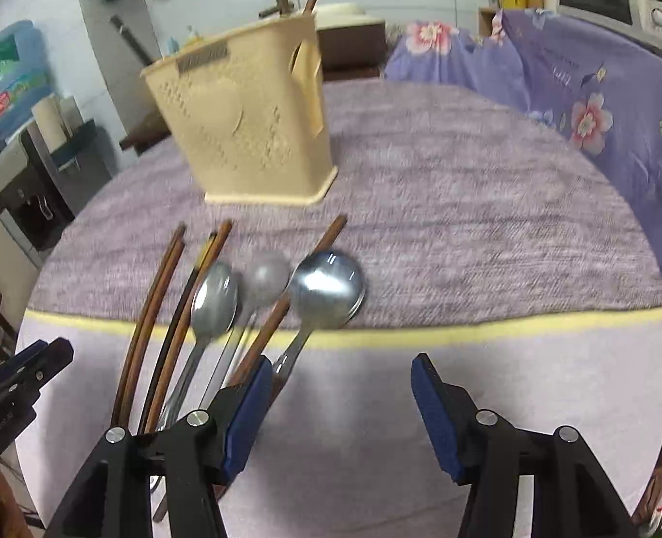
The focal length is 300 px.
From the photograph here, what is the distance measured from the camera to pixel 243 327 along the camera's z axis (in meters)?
0.180

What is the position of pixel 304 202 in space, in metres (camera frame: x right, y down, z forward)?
(-0.023, -0.056, 0.248)

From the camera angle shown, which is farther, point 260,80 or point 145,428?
point 260,80

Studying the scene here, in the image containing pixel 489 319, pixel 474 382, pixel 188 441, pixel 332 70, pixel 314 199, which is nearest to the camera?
pixel 188 441

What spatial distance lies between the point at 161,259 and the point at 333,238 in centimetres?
16.1

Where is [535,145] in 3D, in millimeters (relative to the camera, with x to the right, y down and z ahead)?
(239, -151, 269)

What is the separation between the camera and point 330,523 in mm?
99

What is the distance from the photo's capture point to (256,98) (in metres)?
0.179

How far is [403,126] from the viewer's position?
0.327 m

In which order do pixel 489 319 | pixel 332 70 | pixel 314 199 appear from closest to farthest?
pixel 489 319, pixel 314 199, pixel 332 70

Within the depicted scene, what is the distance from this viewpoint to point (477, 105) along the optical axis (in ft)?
1.157

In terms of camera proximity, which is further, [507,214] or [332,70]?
[332,70]

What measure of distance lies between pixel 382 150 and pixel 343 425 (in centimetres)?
26.2

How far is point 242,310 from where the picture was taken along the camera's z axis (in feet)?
0.617

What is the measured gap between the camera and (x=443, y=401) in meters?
0.081

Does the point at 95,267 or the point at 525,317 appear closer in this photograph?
the point at 525,317

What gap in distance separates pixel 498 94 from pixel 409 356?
780mm

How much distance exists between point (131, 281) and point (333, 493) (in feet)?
0.791

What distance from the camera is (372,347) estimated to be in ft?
0.517

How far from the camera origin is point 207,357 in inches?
6.67

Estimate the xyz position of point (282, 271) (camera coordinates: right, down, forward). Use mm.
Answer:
(-32, 2, 193)

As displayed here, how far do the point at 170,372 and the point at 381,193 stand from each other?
0.212m

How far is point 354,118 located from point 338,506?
1.333 ft
